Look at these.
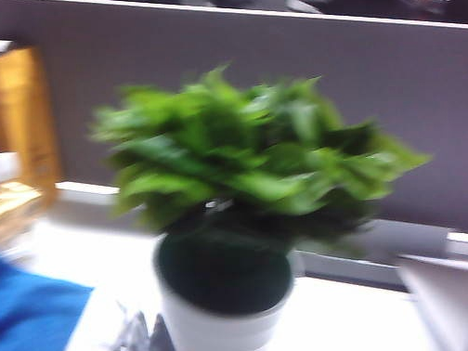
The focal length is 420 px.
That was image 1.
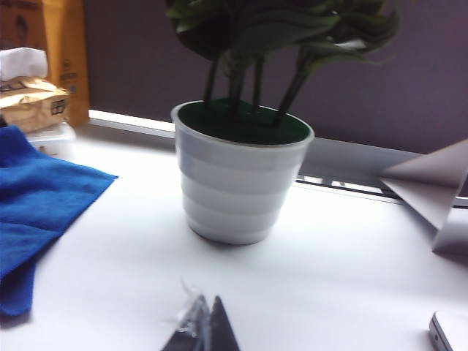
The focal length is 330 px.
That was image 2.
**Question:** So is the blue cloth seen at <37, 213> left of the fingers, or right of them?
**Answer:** Left.

